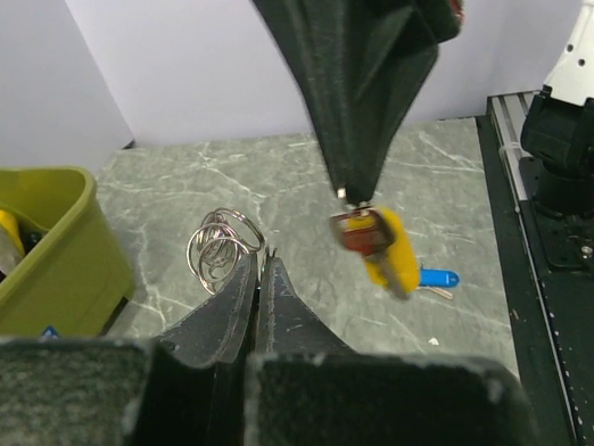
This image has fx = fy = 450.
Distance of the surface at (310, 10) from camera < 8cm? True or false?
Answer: False.
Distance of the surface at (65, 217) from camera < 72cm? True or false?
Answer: True.
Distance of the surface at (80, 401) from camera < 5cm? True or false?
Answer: True.
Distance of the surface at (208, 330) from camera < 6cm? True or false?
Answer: False.
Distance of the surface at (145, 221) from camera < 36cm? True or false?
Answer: False.
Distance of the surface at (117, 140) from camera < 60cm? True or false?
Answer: False.
